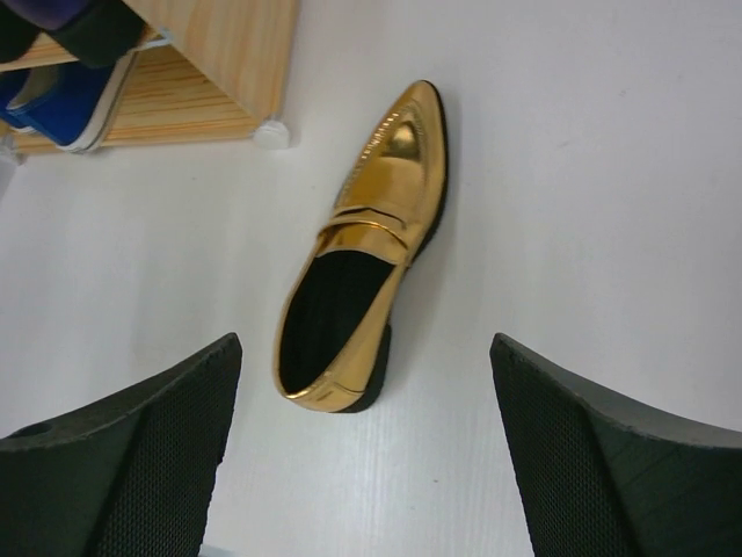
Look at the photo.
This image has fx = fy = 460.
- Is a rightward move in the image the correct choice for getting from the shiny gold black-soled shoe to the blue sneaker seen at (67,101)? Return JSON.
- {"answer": "no"}
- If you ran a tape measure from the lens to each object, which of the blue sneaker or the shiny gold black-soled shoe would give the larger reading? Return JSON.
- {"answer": "the blue sneaker"}
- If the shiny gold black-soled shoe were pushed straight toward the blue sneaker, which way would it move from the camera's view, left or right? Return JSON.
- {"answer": "left"}
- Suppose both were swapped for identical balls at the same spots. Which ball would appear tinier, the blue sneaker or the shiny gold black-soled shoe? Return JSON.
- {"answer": "the blue sneaker"}
